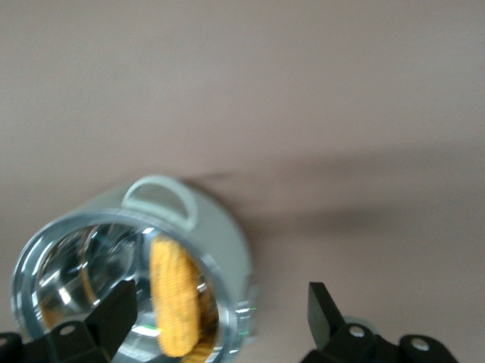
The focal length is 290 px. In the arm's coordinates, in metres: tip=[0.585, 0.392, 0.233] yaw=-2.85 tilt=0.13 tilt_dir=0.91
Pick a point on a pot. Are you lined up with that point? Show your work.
Pot: pixel (227, 231)
Spot straight below the gripper: (253, 194)
Offset right in the image ≈ -0.029 m
Offset up in the image ≈ -0.037 m
Image right, in the arm's axes = (cos(yaw), sin(yaw)) = (cos(-2.85), sin(-2.85)) = (-0.958, -0.287)
Image up, in the arm's axes = (-sin(yaw), cos(yaw)) = (0.287, -0.958)
Move = offset right × image right + offset up × image up = -0.029 × (-0.958, -0.287) + (-0.037) × (0.287, -0.958) = (0.017, 0.044) m
Goal = tip + move = (0.585, 0.392) + (0.017, 0.044) = (0.602, 0.436) m
Length of the move = √(0.017² + 0.044²) = 0.047 m
Lined up (within 0.02 m)? 0.047 ≥ 0.02, so no
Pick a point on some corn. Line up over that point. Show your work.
Corn: pixel (174, 295)
Spot straight below the gripper: (253, 194)
Offset right in the image ≈ -0.084 m
Offset up in the image ≈ -0.099 m
Image right, in the arm's axes = (cos(yaw), sin(yaw)) = (cos(-2.85), sin(-2.85)) = (-0.958, -0.287)
Image up, in the arm's axes = (-sin(yaw), cos(yaw)) = (0.287, -0.958)
Move = offset right × image right + offset up × image up = -0.084 × (-0.958, -0.287) + (-0.099) × (0.287, -0.958) = (0.052, 0.119) m
Goal = tip + move = (0.585, 0.392) + (0.052, 0.119) = (0.637, 0.511) m
Length of the move = √(0.052² + 0.119²) = 0.130 m
Lined up already (within 0.02 m)? 0.130 ≥ 0.02, so no
